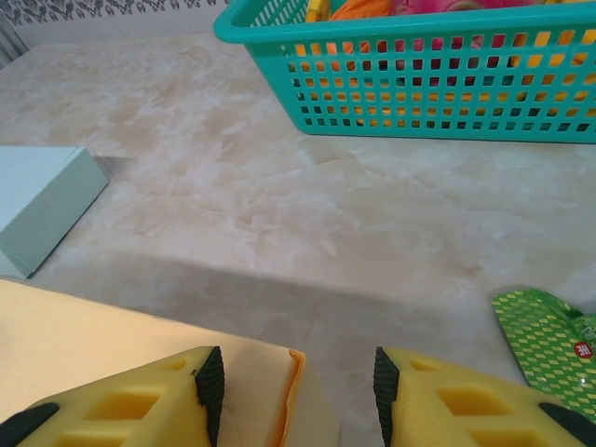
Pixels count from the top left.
<question>In a selfie-style mirrored version of this photo, is the paper box @ (65, 342) on the left side?</question>
<answer>no</answer>
<question>Moving sideways at a steady speed, the paper box @ (65, 342) would exit the picture quickest by heading which way, right or left?</question>
<answer>left</answer>
<question>Would the test x > width / 2 evaluate to true for the pale blue box @ (48, 183)?</question>
<answer>no</answer>
